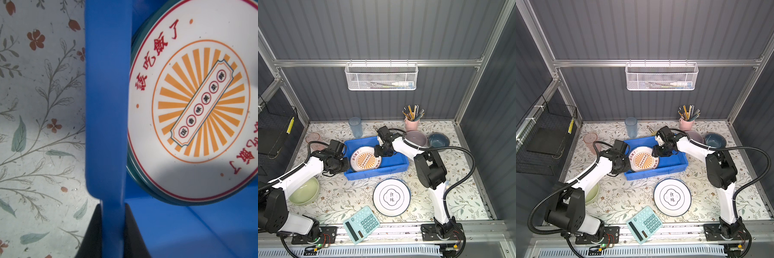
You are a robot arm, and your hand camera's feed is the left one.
fingertip-to-blue bin near [106, 111] displacement	0.1in left, then 2.6in up, then 0.1in back
